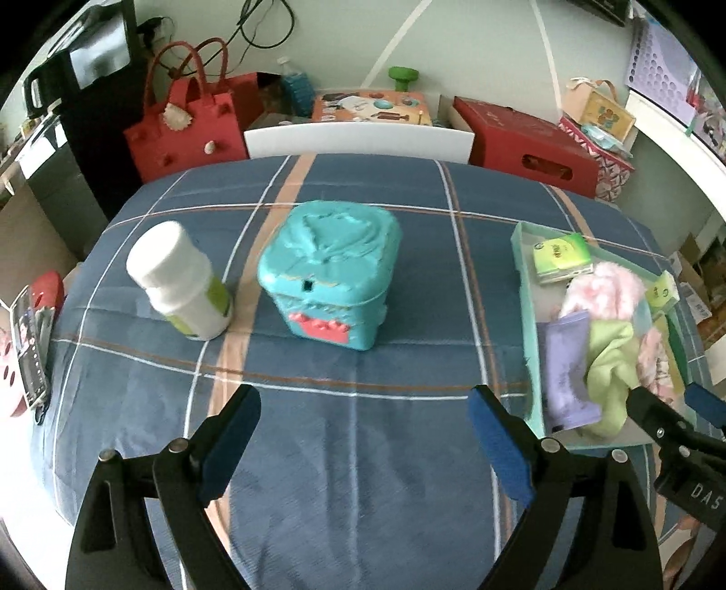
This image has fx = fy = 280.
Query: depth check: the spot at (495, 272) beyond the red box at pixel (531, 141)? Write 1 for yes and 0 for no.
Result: 0
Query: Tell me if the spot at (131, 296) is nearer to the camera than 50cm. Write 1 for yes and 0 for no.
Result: 1
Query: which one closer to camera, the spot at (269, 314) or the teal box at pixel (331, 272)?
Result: The teal box at pixel (331, 272).
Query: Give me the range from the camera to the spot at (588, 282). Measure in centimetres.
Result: 19.1cm.
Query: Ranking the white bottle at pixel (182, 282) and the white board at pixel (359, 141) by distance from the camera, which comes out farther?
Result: The white board.
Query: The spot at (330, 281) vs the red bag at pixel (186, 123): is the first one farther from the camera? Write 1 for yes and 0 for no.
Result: 0
